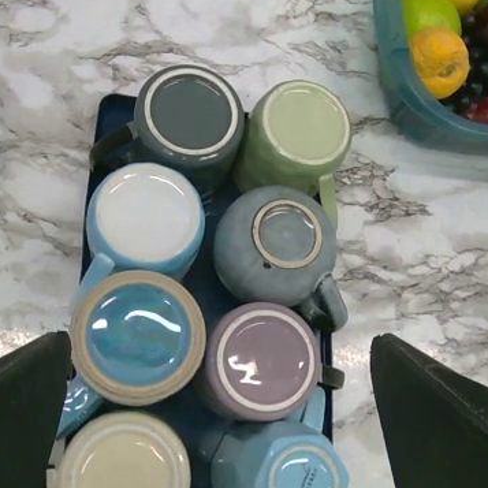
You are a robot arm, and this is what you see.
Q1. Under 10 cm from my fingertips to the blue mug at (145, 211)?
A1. no

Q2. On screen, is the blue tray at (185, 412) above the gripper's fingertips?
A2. no

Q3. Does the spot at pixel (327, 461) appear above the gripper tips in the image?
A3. no

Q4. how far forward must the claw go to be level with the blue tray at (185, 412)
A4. 115 mm

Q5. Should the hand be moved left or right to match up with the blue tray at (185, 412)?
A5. left

